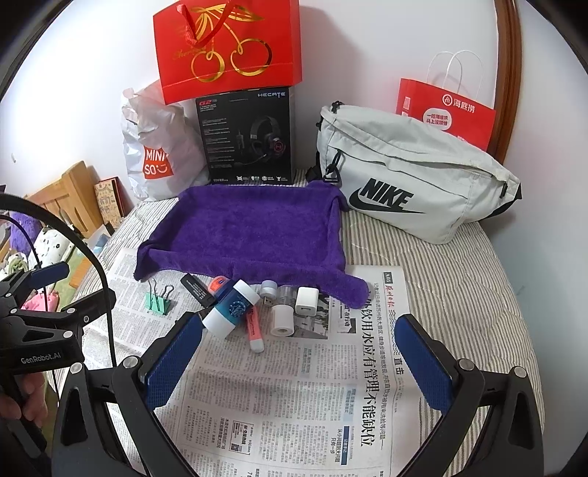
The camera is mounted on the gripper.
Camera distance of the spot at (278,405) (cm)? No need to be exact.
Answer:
20 cm
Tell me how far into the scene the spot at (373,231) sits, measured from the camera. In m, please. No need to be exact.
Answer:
0.41 m
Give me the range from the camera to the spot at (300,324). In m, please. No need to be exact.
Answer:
0.28 m
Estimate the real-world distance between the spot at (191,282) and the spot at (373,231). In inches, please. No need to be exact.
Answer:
13 in
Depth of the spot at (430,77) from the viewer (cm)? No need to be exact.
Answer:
36 cm
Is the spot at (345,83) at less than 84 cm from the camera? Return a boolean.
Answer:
true
